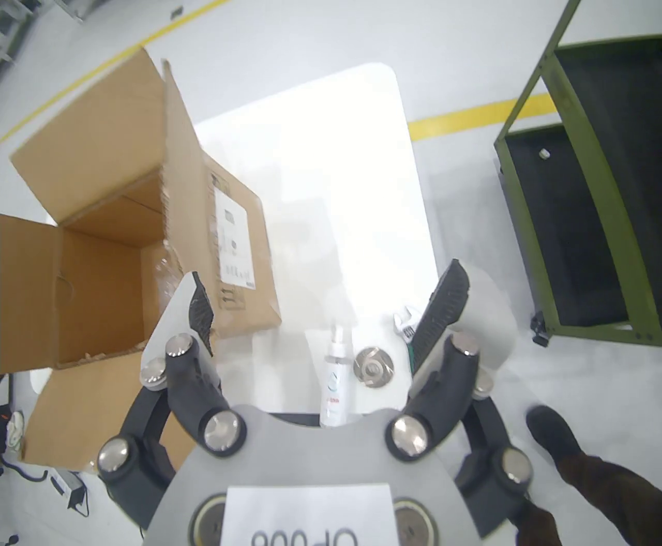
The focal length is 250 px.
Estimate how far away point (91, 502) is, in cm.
114.1
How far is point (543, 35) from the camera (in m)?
0.97
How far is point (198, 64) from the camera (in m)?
1.52
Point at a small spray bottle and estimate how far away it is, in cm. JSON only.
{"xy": [334, 378], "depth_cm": 33.4}
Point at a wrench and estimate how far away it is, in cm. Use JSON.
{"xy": [406, 325], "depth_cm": 34.6}
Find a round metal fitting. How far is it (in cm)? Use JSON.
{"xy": [373, 367], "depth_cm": 34.4}
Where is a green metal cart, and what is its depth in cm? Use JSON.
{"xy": [584, 206], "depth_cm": 70.6}
